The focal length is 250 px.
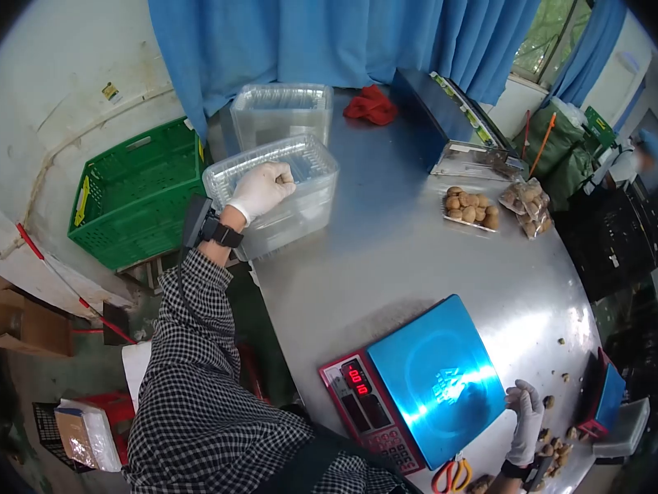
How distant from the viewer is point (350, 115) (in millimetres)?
806

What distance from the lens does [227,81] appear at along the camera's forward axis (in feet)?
2.49

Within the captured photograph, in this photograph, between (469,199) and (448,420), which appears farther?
(469,199)

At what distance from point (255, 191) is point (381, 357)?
1.080ft

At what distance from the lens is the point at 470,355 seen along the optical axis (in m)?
0.40

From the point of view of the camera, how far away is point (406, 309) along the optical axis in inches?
21.68

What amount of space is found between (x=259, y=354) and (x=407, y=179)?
3.377 ft

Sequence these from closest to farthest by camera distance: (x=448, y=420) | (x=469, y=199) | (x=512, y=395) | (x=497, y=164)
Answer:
(x=512, y=395), (x=448, y=420), (x=469, y=199), (x=497, y=164)

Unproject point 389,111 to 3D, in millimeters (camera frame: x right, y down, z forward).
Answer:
(220, -494, 806)

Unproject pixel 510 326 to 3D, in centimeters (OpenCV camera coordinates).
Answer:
(50.8, 22.1, 54.6)

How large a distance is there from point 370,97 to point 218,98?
58.7 cm

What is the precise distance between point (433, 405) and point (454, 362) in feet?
0.29

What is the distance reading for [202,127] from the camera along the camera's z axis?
2.493 ft

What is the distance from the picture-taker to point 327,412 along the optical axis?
419 millimetres

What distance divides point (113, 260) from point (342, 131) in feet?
3.38

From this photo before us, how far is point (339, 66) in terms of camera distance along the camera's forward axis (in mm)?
818

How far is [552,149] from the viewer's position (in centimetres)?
126.7

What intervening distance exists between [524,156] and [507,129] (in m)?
0.28

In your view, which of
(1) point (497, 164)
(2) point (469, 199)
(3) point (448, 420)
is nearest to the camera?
(3) point (448, 420)

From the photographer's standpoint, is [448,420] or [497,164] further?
[497,164]

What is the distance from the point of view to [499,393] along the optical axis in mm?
366

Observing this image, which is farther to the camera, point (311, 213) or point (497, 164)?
point (497, 164)

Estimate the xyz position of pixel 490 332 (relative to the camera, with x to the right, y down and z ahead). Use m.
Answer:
(0.428, 0.226, 0.543)
